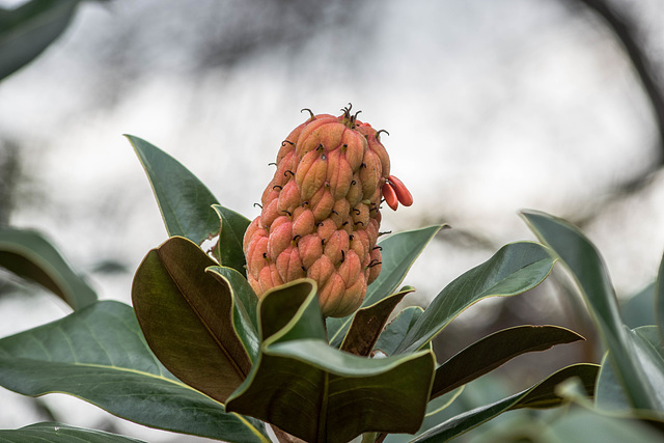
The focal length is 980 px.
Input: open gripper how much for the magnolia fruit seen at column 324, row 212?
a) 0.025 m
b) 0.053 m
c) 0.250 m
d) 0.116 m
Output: b) 0.053 m
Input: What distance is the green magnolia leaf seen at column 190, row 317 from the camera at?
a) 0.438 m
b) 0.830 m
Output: a) 0.438 m
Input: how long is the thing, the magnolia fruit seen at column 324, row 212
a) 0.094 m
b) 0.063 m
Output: a) 0.094 m
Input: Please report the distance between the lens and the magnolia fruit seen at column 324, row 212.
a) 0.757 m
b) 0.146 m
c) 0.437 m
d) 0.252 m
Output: c) 0.437 m
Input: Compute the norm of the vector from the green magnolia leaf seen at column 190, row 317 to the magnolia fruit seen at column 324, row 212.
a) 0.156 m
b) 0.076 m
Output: b) 0.076 m
